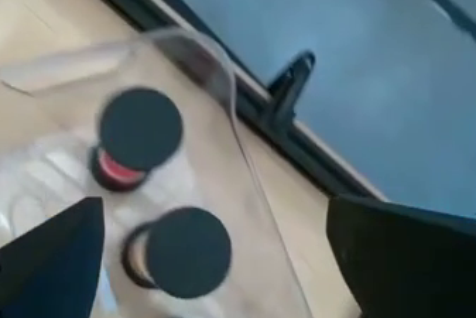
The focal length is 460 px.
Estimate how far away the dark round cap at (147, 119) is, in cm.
25.2
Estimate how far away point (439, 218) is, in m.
0.081
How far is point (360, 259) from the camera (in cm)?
9.2
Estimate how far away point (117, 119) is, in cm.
24.4
